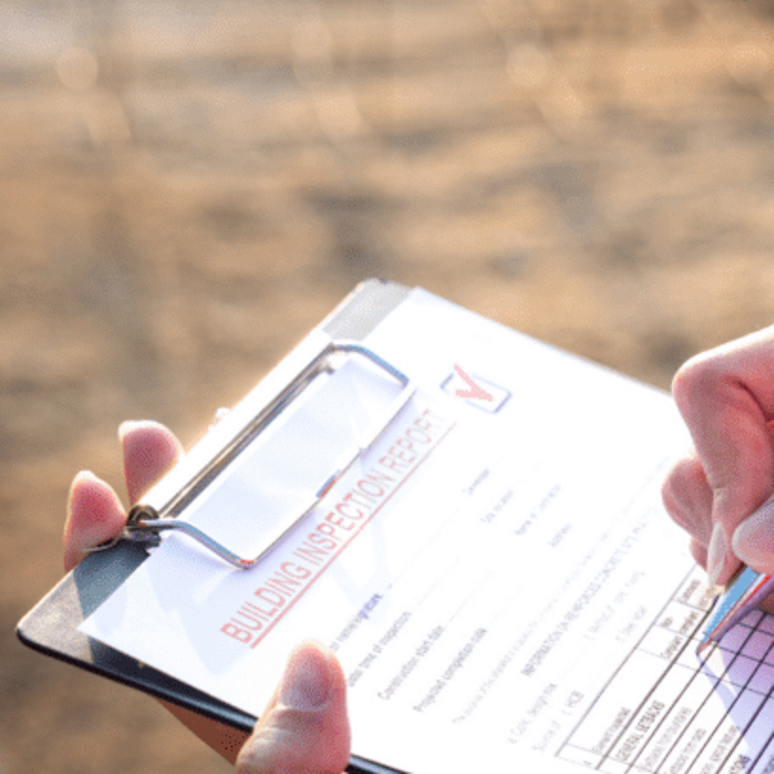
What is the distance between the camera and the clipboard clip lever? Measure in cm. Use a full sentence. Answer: From the viewpoint of this photo, the clipboard clip lever is 39 cm away.
